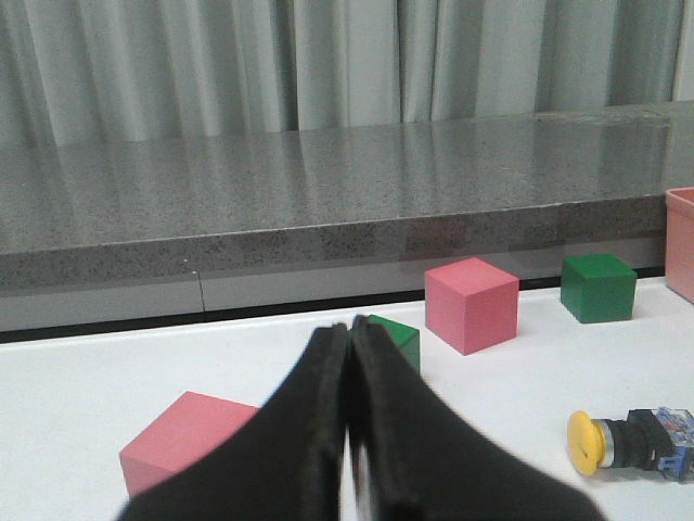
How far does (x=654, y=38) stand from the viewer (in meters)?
1.16

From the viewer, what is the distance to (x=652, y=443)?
0.33 metres

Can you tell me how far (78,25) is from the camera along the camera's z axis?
105.0 cm

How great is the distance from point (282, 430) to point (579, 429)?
0.33m

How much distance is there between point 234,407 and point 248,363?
0.15 m

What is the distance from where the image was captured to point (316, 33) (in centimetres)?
108.8

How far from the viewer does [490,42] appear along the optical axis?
1157 mm

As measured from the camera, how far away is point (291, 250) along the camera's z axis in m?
0.54

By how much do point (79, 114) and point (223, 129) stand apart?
0.29m

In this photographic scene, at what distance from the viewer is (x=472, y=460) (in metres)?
0.07

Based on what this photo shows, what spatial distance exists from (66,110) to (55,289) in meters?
0.68

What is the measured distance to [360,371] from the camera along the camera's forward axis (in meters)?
0.10

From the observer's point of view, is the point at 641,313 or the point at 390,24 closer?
the point at 641,313

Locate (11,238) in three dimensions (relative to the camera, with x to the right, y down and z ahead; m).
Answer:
(-0.346, 0.002, 0.552)

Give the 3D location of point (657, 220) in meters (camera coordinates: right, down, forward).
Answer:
(0.326, -0.016, 0.565)

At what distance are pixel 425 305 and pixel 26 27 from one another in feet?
3.22

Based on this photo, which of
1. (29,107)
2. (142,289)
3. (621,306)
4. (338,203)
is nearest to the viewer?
(621,306)

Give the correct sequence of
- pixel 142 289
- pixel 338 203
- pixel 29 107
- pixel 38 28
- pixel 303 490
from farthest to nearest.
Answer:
pixel 29 107 > pixel 38 28 > pixel 338 203 > pixel 142 289 > pixel 303 490

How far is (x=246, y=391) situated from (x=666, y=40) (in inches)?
46.36

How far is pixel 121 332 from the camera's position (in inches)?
21.76

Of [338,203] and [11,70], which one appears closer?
[338,203]

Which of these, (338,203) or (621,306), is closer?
(621,306)

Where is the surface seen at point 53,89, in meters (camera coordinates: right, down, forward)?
(-0.575, -0.287, 1.048)
